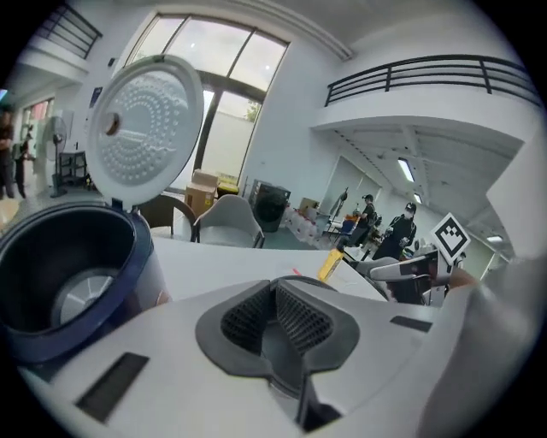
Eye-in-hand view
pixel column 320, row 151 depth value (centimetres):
337.8
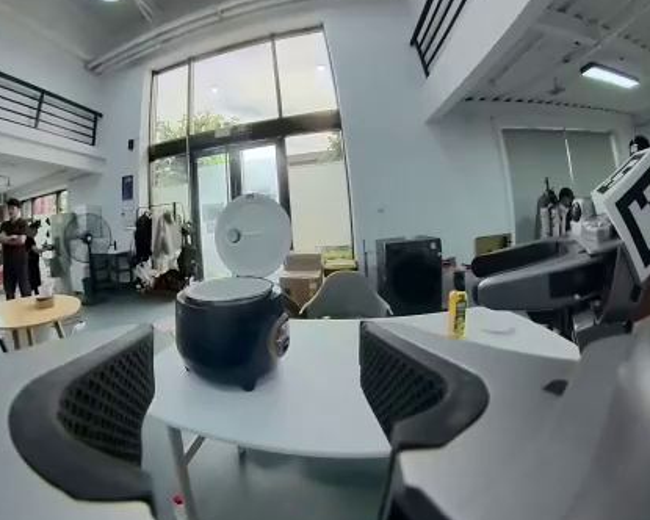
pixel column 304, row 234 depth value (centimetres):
398.7
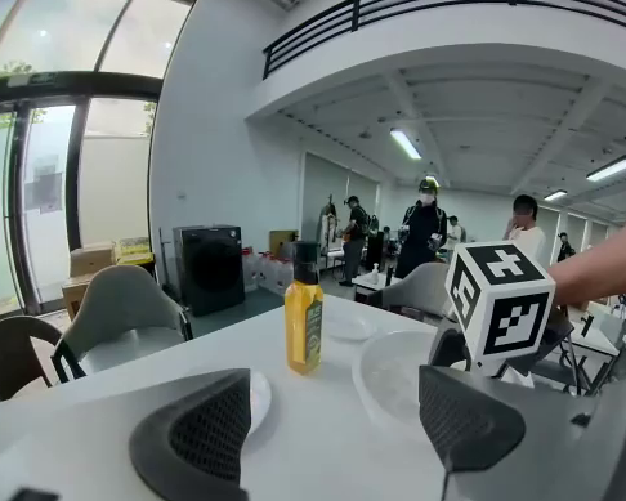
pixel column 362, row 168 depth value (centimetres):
523.5
